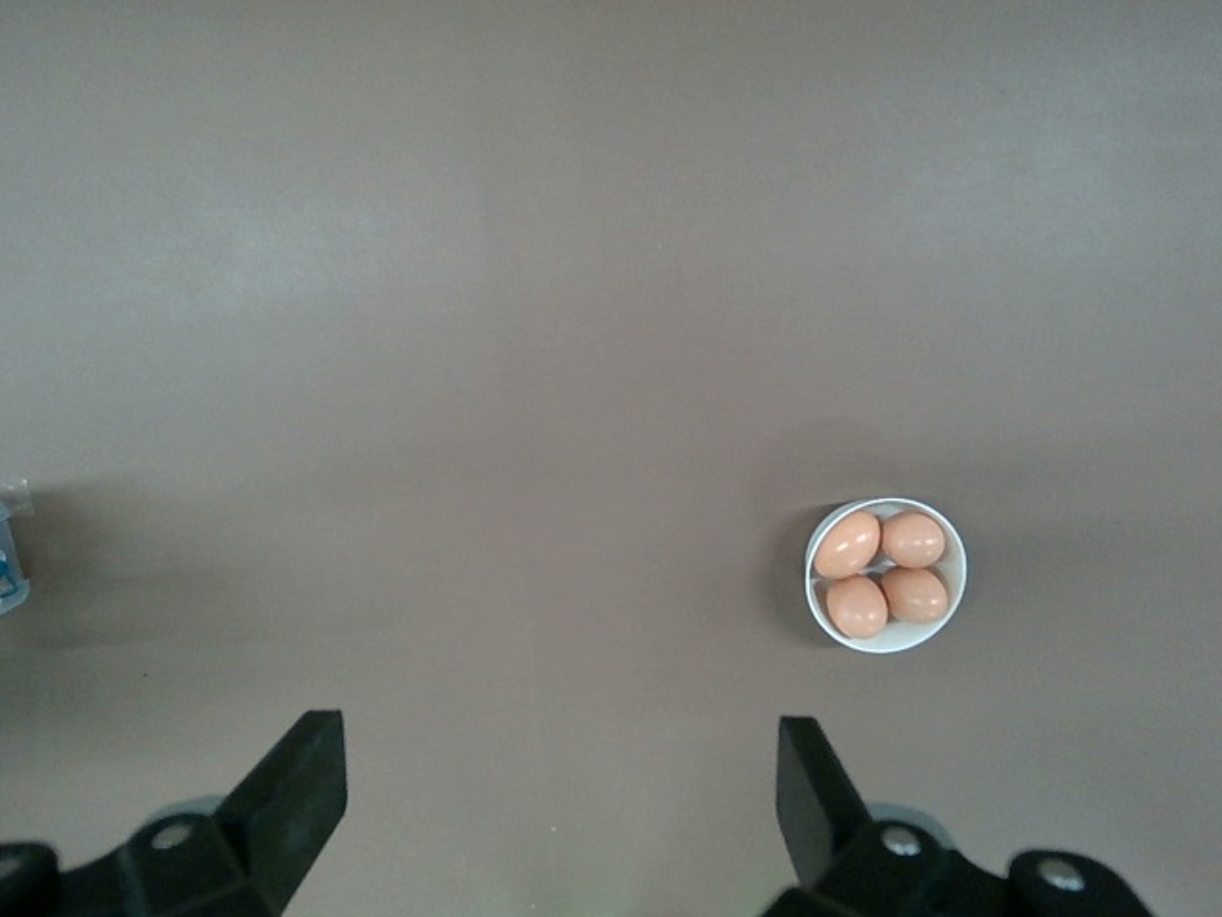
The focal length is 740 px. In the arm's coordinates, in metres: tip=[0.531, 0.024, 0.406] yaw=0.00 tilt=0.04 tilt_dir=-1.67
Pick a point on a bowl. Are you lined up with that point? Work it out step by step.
Bowl: pixel (898, 639)
Going straight down, the gripper lands at: (598, 457)
Error right in the picture ≈ 0.222 m
Error up in the picture ≈ -0.134 m
Picture right, in the arm's axes = (cos(yaw), sin(yaw)) = (cos(0.00), sin(0.00)) = (1.000, 0.000)
Picture up, in the arm's axes = (-sin(yaw), cos(yaw)) = (0.000, 1.000)
Move = error right × picture right + error up × picture up = 0.222 × (1.000, 0.000) + (-0.134) × (0.000, 1.000) = (0.222, -0.134) m
Goal = tip + move = (0.531, 0.024) + (0.222, -0.134) = (0.753, -0.110) m
Distance to move = √(0.222² + (-0.134)²) = 0.259 m
Lined up (within 0.02 m)? 0.259 ≥ 0.02, so no
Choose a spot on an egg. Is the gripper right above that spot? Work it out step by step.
Egg: pixel (850, 543)
Going straight down, the gripper lands at: (598, 457)
Error right in the picture ≈ 0.185 m
Error up in the picture ≈ -0.061 m
Picture right, in the arm's axes = (cos(yaw), sin(yaw)) = (cos(0.00), sin(0.00)) = (1.000, 0.000)
Picture up, in the arm's axes = (-sin(yaw), cos(yaw)) = (0.000, 1.000)
Move = error right × picture right + error up × picture up = 0.185 × (1.000, 0.000) + (-0.061) × (0.000, 1.000) = (0.185, -0.061) m
Goal = tip + move = (0.531, 0.024) + (0.185, -0.061) = (0.716, -0.037) m
Distance to move = √(0.185² + (-0.061)²) = 0.195 m
Lined up (within 0.02 m)? 0.195 ≥ 0.02, so no
